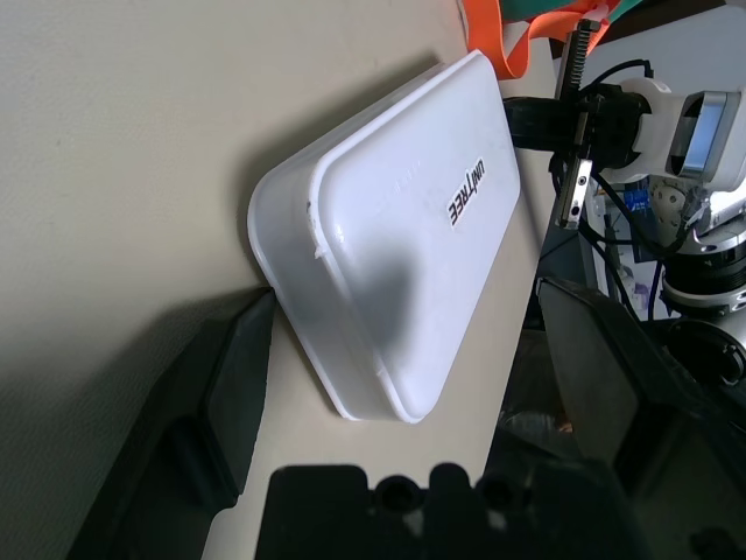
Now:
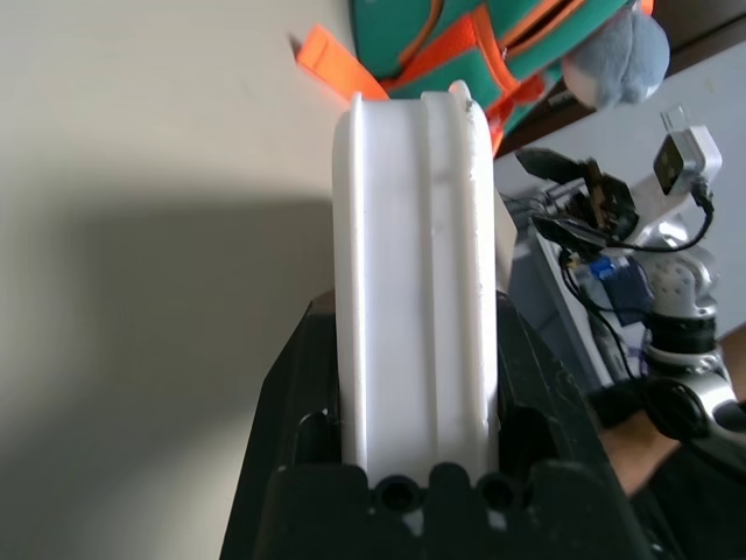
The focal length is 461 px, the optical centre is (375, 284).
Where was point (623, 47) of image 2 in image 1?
out of view
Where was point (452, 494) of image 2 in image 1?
on the gripper
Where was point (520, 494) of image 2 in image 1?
on the gripper
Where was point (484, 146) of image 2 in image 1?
moved
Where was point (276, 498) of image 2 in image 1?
on the gripper
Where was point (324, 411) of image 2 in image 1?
on the gripper
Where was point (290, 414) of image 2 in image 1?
on the gripper
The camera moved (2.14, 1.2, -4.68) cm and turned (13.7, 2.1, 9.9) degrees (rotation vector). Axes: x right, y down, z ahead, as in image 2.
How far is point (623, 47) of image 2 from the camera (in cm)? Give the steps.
Same point in image 1: out of view, so can't triangulate
Estimated depth ≈ 35.7 cm
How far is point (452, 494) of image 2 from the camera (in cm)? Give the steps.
Same point in image 1: it moves with the camera, so can't triangulate
Estimated depth ≈ 6.1 cm
